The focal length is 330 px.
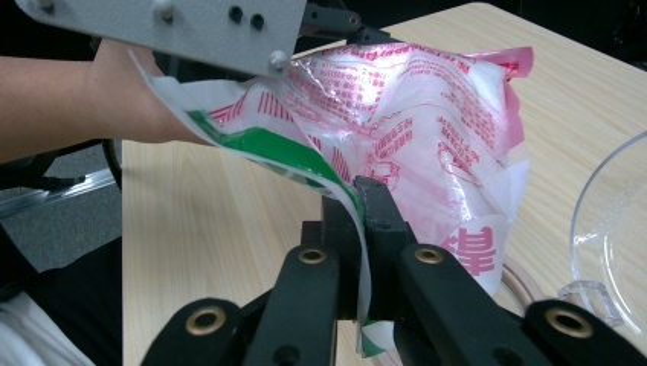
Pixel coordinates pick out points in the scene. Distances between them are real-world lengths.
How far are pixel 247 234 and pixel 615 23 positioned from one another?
1.576m

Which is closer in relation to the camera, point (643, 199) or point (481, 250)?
point (481, 250)

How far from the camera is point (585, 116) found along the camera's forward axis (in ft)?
1.141

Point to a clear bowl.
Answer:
[609,229]

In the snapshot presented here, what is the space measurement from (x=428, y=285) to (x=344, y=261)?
0.072 feet

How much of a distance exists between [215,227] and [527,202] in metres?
0.275

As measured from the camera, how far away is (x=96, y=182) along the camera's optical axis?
136.0 centimetres

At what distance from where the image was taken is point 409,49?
171mm

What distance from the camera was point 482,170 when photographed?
5.77 inches

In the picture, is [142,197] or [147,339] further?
[142,197]

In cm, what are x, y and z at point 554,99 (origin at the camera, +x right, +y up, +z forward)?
(26.0, 9.3, 37.0)

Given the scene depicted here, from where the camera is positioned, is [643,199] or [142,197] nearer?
[643,199]

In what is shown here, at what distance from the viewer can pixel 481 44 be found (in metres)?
0.465

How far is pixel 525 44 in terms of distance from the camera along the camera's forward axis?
45.3 centimetres

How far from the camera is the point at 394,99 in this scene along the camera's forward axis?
6.18 inches

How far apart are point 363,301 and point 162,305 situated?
234 millimetres

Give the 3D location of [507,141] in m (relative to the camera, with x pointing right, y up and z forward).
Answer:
(0.089, 0.020, 0.159)

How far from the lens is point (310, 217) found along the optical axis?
0.298 meters
